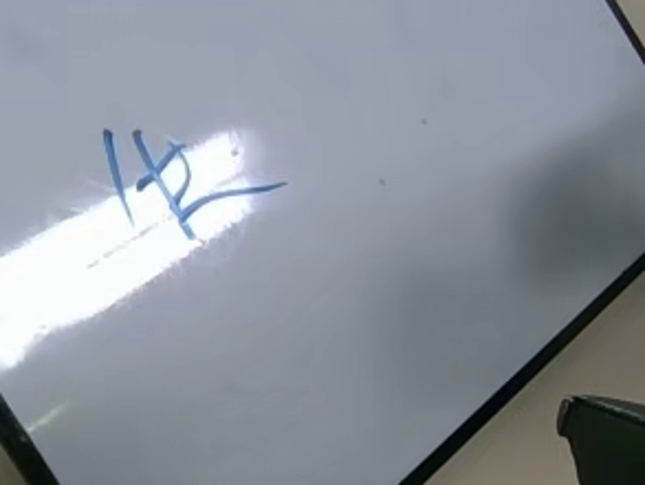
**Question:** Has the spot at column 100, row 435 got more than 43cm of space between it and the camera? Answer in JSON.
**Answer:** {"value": false}

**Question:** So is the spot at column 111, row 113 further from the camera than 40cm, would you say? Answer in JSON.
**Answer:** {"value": false}

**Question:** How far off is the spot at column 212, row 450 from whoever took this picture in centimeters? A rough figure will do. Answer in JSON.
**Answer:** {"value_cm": 20}

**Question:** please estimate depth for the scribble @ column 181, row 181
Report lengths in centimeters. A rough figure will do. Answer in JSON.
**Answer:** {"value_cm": 22}

